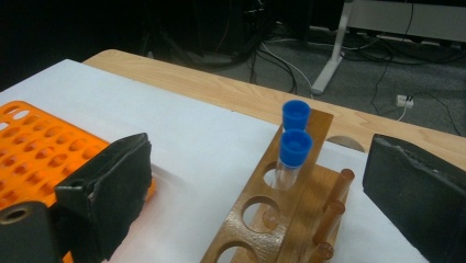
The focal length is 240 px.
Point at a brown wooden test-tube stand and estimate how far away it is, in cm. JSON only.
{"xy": [281, 243], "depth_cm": 12.8}
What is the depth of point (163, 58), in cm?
153.9
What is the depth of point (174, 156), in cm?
28.7
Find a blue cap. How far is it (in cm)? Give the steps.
Position in the image: (297, 139)
Edge pixels: (291, 167), (299, 130)
Apparent size = √((299 - 291)² + (167 - 130)²) = 38 px
Actual size ≈ 2.0 cm
Depth = focal length × actual size / apparent size = 240 × 2.0 / 38 = 12.6 cm
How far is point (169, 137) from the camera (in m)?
0.311
